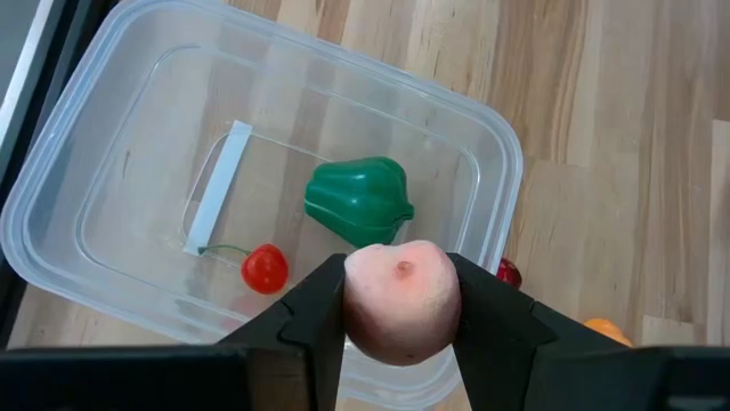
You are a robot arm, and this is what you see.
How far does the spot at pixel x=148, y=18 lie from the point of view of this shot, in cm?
14.8 cm
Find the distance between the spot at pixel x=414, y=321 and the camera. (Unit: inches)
3.3 in
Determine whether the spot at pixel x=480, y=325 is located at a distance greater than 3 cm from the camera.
yes
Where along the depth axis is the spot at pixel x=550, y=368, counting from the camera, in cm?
5.5 cm
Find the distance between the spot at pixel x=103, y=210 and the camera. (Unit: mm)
210 mm
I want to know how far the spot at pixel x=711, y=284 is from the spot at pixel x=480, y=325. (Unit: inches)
10.1 in
